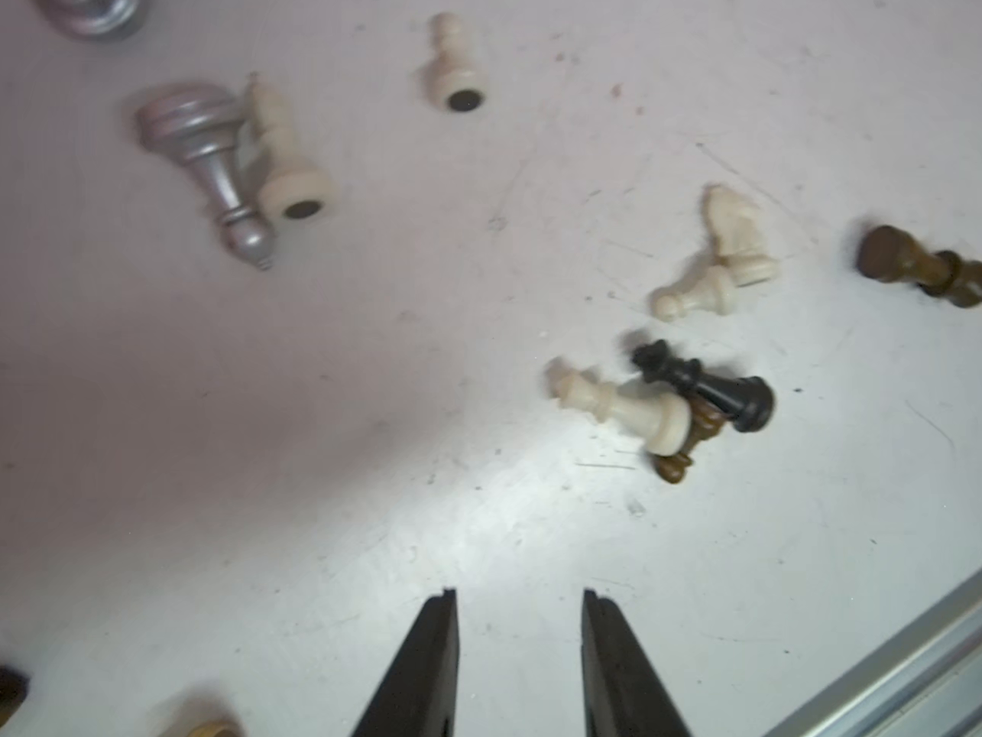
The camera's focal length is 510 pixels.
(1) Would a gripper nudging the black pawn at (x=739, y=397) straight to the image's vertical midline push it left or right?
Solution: left
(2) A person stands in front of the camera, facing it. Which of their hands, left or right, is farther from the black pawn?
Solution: right
